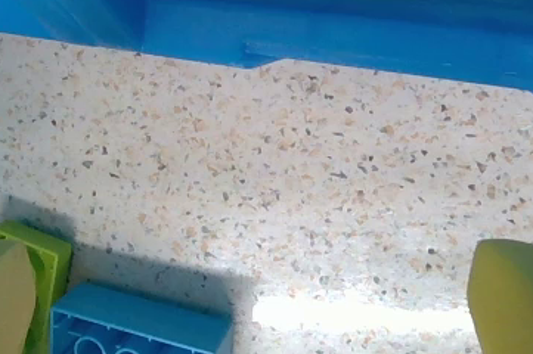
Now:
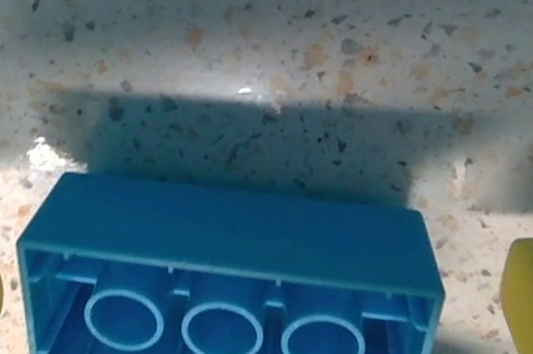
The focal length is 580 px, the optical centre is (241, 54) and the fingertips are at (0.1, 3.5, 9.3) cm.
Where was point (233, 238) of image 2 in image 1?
[141, 316]
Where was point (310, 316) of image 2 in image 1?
out of view
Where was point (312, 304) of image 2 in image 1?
out of view
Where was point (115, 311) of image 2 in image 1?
[87, 349]
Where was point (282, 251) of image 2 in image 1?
[155, 324]
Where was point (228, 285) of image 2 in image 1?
[133, 340]
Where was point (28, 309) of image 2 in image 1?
[50, 340]
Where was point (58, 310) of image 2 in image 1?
[65, 348]
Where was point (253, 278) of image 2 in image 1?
[140, 333]
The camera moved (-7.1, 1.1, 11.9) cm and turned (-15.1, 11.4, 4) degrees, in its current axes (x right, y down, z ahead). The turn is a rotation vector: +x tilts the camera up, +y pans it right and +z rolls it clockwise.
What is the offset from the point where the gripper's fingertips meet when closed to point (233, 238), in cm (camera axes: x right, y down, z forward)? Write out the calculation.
In image 1: (141, 316)
Lens distortion: small
Corrected for the turn = (141, 316) rotated by (15.1, -11.4, -4) degrees = (43, 166)
Shift in x = 43 - 233 = -190 px
Pixels from centre = 43 - 241 = -198 px
Depth = (focal length * move right - pixels from centre * move ahead) / shift = (580 * (-7.1) - (-198) * 11.9) / (-190) = (-4118 - (-2356.2)) / (-190) = -1761.8 / (-190) = 9.3 cm
Right of the camera = (x - centre x) * depth / focal length = (233 - 241) * 9.3 / 580 = -0.1 cm
Down from the camera = (y - centre y) * depth / focal length = (238 - 54) * 9.3 / 580 = 3.0 cm
Offset = (right, down, depth) - fingertips = (-0.1, 3.0, 9.3) - (0.1, 3.5, 9.3) = (-0.2, -0.5, 0.0) cm
If I closed now, would that point be between the fingertips? yes
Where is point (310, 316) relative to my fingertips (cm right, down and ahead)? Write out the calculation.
In image 1: out of view, so can't triangulate
Depth ~ 8.8 cm
Right of the camera = (x - centre x) * depth / focal length = (310 - 241) * 8.8 / 580 = 1.0 cm
Down from the camera = (y - centre y) * depth / focal length = (316 - 54) * 8.8 / 580 = 4.0 cm
Offset = (right, down, depth) - fingertips = (1.0, 4.0, 8.8) - (0.1, 3.5, 9.3) = (0.9, 0.5, -0.5) cm
If I closed now, would that point be between the fingertips? yes
